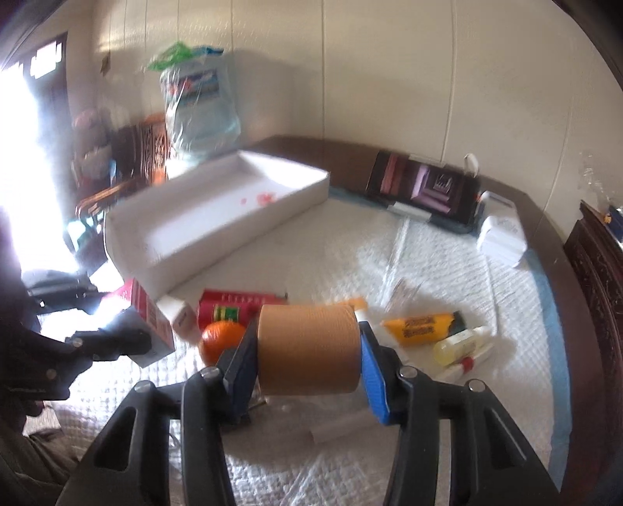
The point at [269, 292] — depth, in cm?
Approximately 21.8 cm
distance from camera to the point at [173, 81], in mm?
Approximately 529 mm
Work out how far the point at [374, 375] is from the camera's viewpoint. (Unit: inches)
Approximately 3.1 in
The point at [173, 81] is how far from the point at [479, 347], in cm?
Approximately 97.2 cm
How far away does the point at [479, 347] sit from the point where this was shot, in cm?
Approximately 15.1 cm
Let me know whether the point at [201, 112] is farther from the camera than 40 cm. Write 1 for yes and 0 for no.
1
